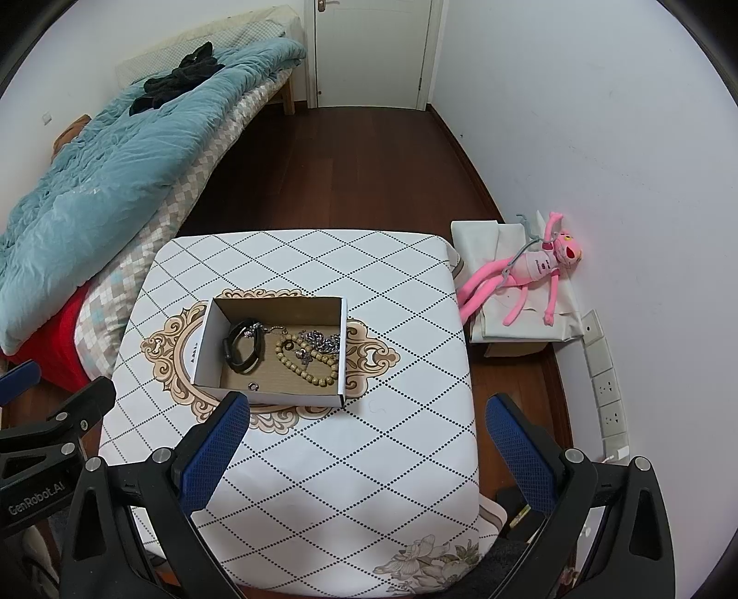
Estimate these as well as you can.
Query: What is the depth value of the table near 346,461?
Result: 0.31 m
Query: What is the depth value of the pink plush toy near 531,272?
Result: 0.72 m
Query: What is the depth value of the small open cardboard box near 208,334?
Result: 0.32 m
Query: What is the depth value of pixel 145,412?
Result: 0.31 m
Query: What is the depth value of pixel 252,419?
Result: 0.33 m
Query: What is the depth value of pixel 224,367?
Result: 0.36 m
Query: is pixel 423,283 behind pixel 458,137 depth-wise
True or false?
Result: false
